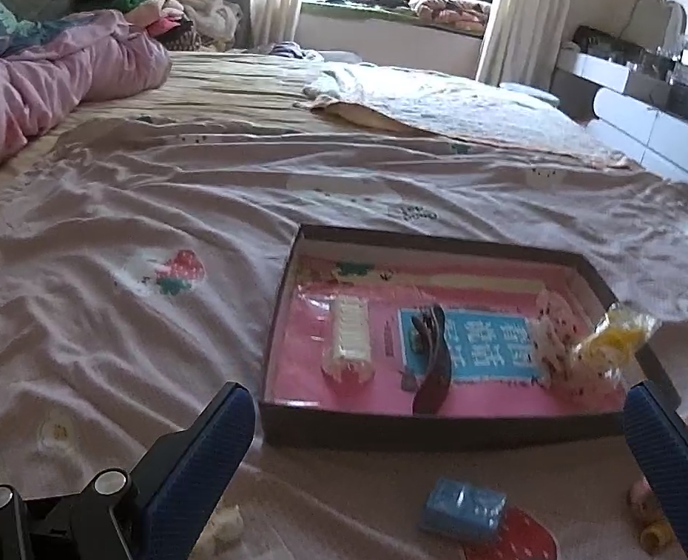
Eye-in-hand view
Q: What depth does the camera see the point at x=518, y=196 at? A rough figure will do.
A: 641mm, roughly.
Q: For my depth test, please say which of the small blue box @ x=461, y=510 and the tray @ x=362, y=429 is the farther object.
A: The tray sits farther back.
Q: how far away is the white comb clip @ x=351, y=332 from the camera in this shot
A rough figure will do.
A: About 311mm from the camera.
